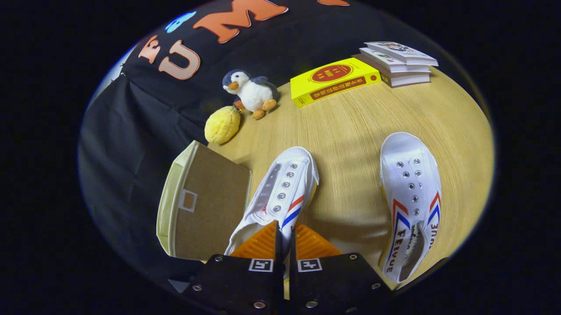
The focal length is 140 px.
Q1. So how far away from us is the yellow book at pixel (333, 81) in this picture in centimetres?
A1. 30.4

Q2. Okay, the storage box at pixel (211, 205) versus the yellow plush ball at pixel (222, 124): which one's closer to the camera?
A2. storage box

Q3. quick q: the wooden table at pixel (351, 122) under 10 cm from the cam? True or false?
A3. false

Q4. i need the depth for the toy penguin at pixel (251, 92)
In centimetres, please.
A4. 42.3

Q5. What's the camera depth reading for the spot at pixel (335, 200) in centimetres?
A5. 21.6

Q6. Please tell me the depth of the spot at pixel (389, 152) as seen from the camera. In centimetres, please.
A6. 16.1

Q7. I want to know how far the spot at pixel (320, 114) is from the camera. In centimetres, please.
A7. 32.4

